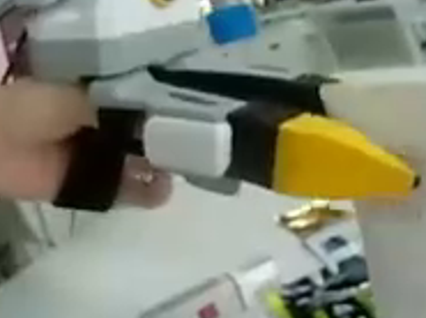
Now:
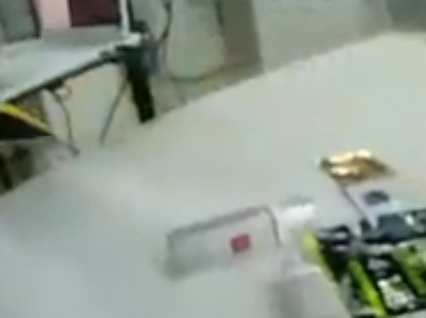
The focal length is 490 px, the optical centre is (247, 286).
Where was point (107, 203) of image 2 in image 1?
[81, 292]
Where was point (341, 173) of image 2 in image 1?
[300, 226]
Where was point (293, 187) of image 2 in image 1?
[254, 248]
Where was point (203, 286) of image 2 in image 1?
out of view
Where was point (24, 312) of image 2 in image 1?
out of view
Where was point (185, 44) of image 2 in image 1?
hidden
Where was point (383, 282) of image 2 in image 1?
out of view
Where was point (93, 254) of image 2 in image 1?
out of view
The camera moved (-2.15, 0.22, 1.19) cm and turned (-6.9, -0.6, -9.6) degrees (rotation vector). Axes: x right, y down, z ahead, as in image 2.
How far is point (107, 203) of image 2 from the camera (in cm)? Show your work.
In image 1: (81, 292)
Lens distortion: too large to triangulate
Estimated depth: about 50.1 cm
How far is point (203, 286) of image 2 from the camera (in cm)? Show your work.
In image 1: out of view, so can't triangulate
Estimated depth: about 36.1 cm
